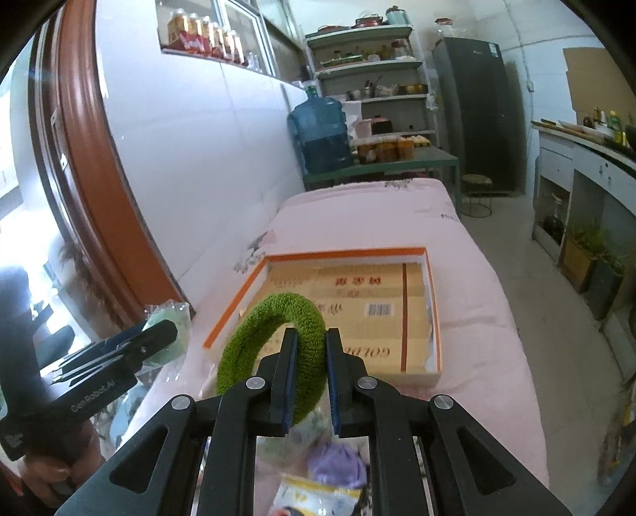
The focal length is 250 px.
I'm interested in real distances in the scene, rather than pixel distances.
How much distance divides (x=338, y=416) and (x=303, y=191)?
121.4 cm

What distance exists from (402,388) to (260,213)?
67.1 centimetres

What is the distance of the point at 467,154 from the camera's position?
1.63 m

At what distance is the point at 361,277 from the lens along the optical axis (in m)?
0.40

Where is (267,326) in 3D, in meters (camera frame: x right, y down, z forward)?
(-0.027, 0.032, 0.137)

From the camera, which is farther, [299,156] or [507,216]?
[507,216]

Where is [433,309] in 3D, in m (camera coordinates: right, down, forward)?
(0.149, 0.047, 0.278)

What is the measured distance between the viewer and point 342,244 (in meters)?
0.51

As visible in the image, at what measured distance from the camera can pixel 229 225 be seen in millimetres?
591

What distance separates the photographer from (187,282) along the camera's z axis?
17.27 inches

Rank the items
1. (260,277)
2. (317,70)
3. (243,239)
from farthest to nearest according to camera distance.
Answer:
1. (317,70)
2. (243,239)
3. (260,277)

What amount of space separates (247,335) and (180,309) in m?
0.10

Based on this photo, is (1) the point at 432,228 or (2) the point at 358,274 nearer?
(2) the point at 358,274

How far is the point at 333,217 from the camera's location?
64.1cm

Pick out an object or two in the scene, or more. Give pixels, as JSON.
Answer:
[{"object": "fuzzy green ring", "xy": [254, 337]}]

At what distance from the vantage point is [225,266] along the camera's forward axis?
564mm

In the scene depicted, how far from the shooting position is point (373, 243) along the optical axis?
48.5 cm

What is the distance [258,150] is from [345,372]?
0.84 m
